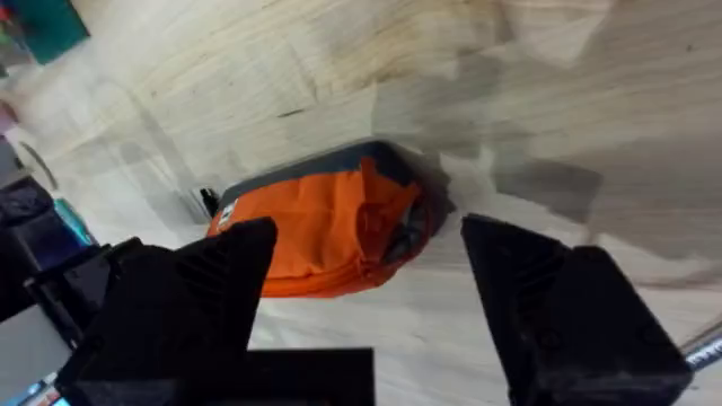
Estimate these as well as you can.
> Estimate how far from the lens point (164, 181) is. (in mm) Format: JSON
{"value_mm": 472}
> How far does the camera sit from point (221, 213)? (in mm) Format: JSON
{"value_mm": 344}
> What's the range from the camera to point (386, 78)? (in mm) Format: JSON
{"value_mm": 228}
